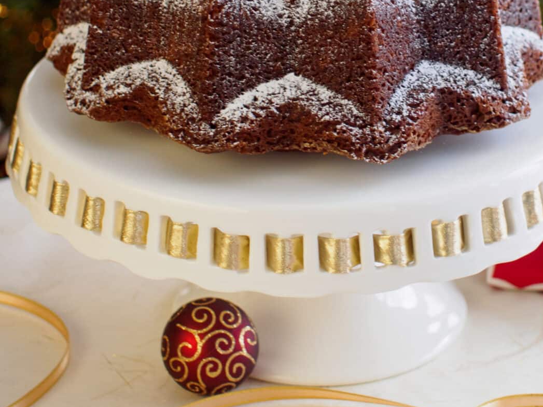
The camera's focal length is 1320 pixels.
camera depth of the red ornament ball @ column 209, row 346: 615 mm.
estimated 3D distance, point column 425, row 318 to the red ornament ball @ column 209, row 346: 110 mm.
depth of point column 359, row 244: 566 mm.
real distance the bundt cake @ column 303, row 12 to the white cake stand @ column 313, row 222: 99 mm.
range to the white cake stand: 562 mm.
